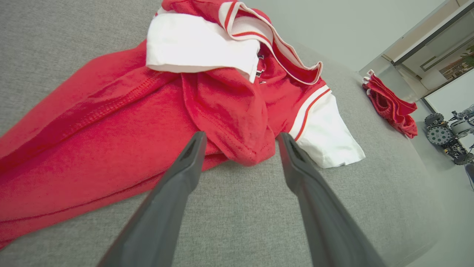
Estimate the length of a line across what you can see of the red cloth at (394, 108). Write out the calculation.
Physical span ≈ 15.4 cm
Endpoints: (363, 86), (415, 123)
Span in pixels = √((415 - 363)² + (123 - 86)²) = 64 px
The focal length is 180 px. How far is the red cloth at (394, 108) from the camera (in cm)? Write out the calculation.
Depth = focal length · physical span / span in pixels = 180 · 15.4 / 64 = 43.3 cm
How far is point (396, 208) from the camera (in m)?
0.277
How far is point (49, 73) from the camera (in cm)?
13.1
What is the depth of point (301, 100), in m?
0.243
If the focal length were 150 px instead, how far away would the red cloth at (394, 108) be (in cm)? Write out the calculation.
Depth = focal length · physical span / span in pixels = 150 · 15.4 / 64 = 36.1 cm
